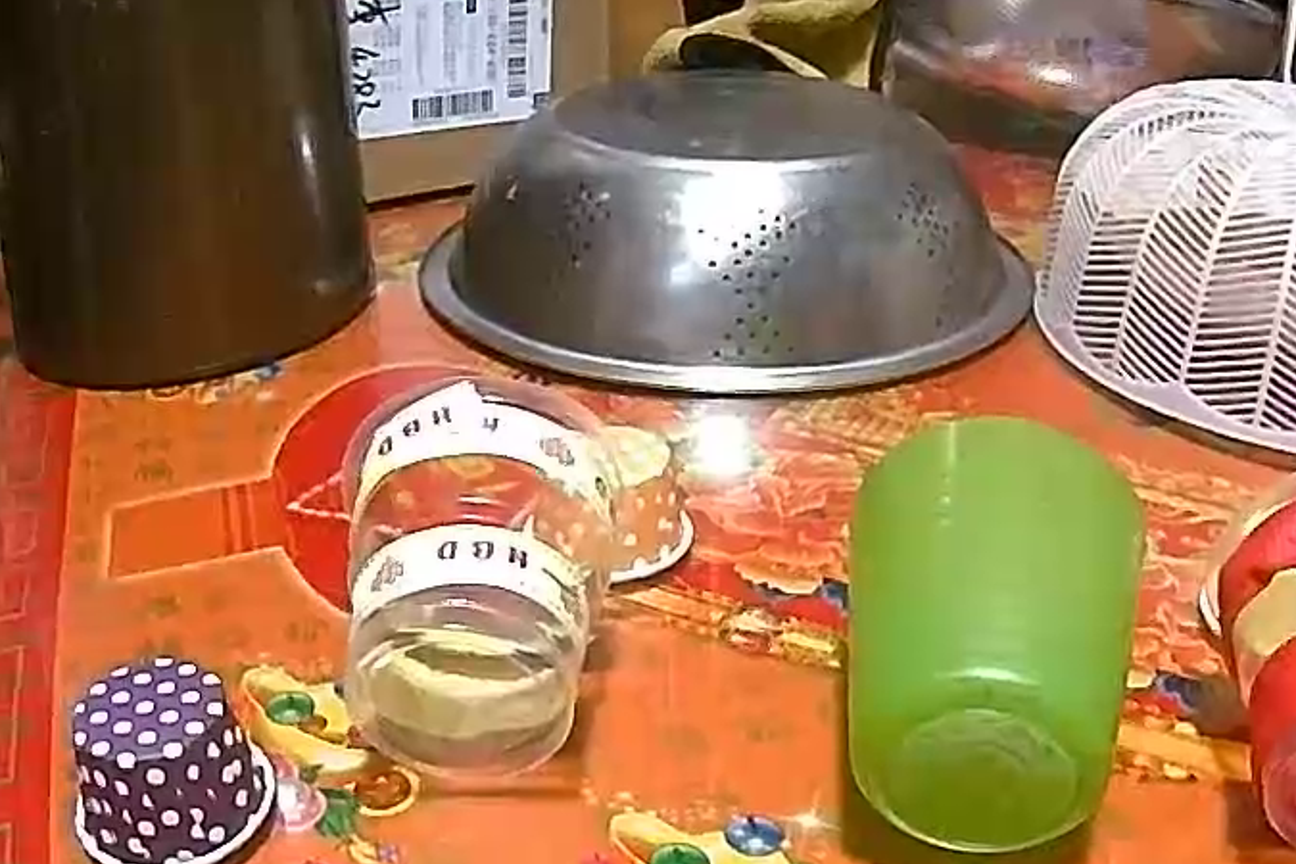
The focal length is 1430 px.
If the lens is focused on the purple dotted cup at (166, 765), should I tell the photographer to turn the focus nearer or farther to sharpen the brown jug?
farther
Suppose I mirror this picture across its vertical axis. Would the brown jug then appear on the right or left?
right
Would panning the wrist camera slightly right bring the brown jug nearer the image centre?
no
If they were exactly equal in size, which would fill less of the frame: the purple dotted cup at (166, 765) or the upturned steel colander?
the upturned steel colander
Measuring how far the purple dotted cup at (166, 765) is from the upturned steel colander, with the tape's end hooked on the upturned steel colander, which way does the tape run across the photo: left or right?
left
To give the purple dotted cup at (166, 765) more sideways clearance from the green cup at (991, 630), which way should the purple dotted cup at (166, 765) be slid in the image, right or left?
left
